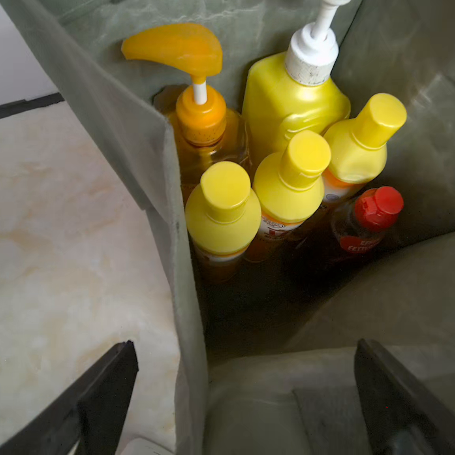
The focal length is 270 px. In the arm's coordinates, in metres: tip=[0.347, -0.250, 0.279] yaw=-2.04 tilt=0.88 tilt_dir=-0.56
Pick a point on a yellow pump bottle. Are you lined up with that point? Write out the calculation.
Yellow pump bottle: at (288, 100)
Where the gripper would land if lowered straight down: (221, 337)
Error right in the picture ≈ 0.039 m
Error up in the picture ≈ 0.158 m
Picture right, in the arm's axes = (cos(yaw), sin(yaw)) = (cos(-2.04), sin(-2.04)) = (-0.452, -0.892)
Picture up, in the arm's axes = (-sin(yaw), cos(yaw)) = (0.892, -0.452)
Move = error right · picture right + error up · picture up = 0.039 · (-0.452, -0.892) + 0.158 · (0.892, -0.452) = (0.123, -0.106) m
Target = tip + move = (0.347, -0.250) + (0.123, -0.106) = (0.470, -0.356) m
Distance to move = √(0.123² + (-0.106)²) = 0.162 m
Lined up (within 0.02 m)? 0.162 ≥ 0.02, so no
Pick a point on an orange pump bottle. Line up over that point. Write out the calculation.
Orange pump bottle: at (201, 120)
Where the gripper would land if lowered straight down: (221, 337)
Error right in the picture ≈ -0.024 m
Error up in the picture ≈ 0.128 m
Picture right, in the arm's axes = (cos(yaw), sin(yaw)) = (cos(-2.04), sin(-2.04)) = (-0.452, -0.892)
Picture up, in the arm's axes = (-sin(yaw), cos(yaw)) = (0.892, -0.452)
Move = error right · picture right + error up · picture up = -0.024 · (-0.452, -0.892) + 0.128 · (0.892, -0.452) = (0.125, -0.036) m
Target = tip + move = (0.347, -0.250) + (0.125, -0.036) = (0.472, -0.286) m
Distance to move = √(0.125² + (-0.036)²) = 0.130 m
Lined up to begin with (within 0.02 m)? 0.130 ≥ 0.02, so no
